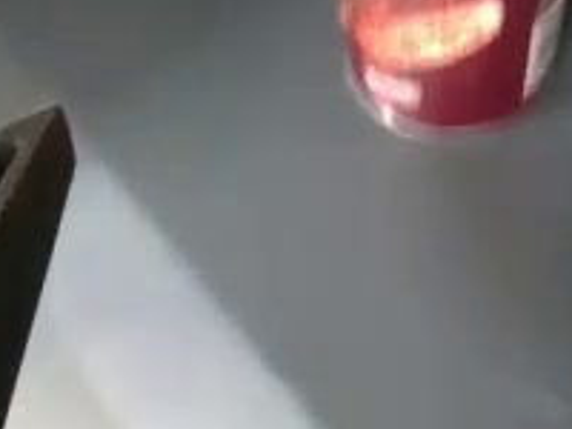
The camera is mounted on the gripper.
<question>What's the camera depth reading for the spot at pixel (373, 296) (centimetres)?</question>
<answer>The spot at pixel (373, 296) sits about 27.0 cm away.</answer>
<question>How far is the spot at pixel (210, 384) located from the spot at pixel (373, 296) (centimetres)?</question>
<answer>Around 5.2 cm, point to point.</answer>
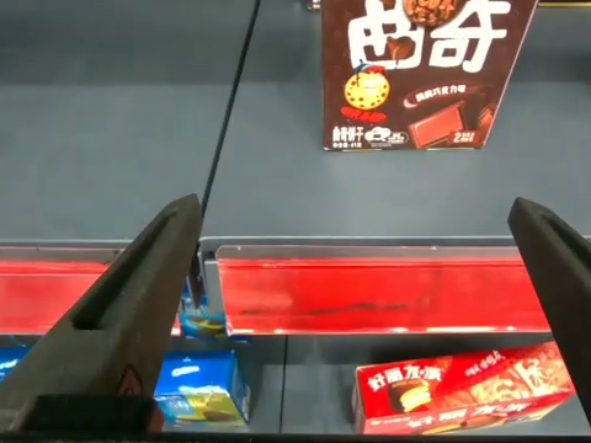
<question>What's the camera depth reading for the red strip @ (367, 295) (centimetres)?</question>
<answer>The red strip @ (367, 295) sits about 18.9 cm away.</answer>
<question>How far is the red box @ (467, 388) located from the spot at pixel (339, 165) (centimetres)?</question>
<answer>Around 34.4 cm, point to point.</answer>
